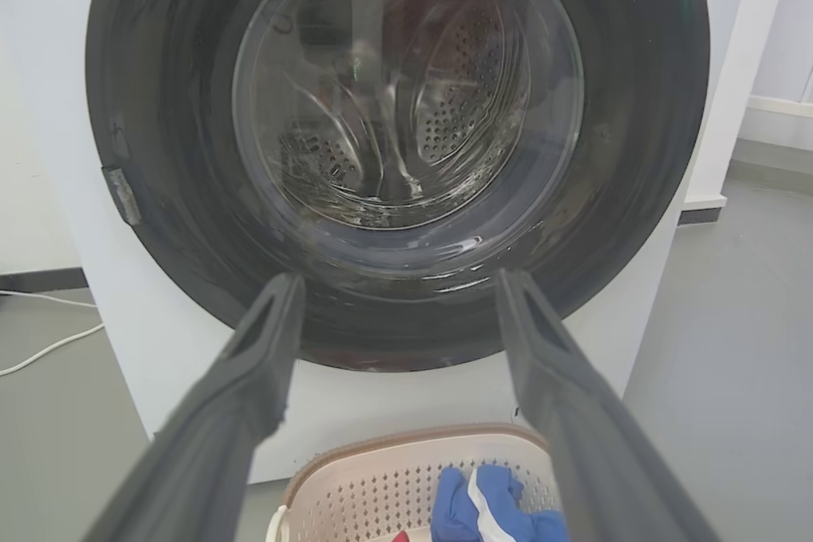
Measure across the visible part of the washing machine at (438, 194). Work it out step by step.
Real span ≈ 54.0 cm
Edges: (59, 194), (680, 194)
Apparent span = 680 - 59 = 621 px
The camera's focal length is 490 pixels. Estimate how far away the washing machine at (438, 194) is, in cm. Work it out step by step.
Depth = focal length · real span / apparent span = 490 · 54.0 / 621 = 42.6 cm
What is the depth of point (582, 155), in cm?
44.3
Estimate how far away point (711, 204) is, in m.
1.28
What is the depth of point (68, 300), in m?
1.02
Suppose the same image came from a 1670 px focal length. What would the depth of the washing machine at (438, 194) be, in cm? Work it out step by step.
Depth = focal length · real span / apparent span = 1670 · 54.0 / 621 = 145.2 cm
